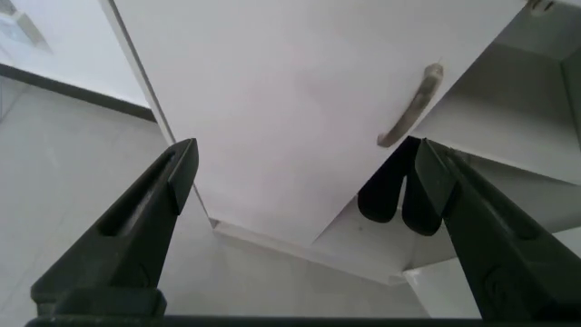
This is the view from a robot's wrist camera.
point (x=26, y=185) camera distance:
31 inches
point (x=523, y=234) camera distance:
3 inches
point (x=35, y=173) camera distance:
32 inches
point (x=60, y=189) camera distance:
31 inches
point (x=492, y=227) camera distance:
3 inches
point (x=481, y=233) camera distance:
3 inches
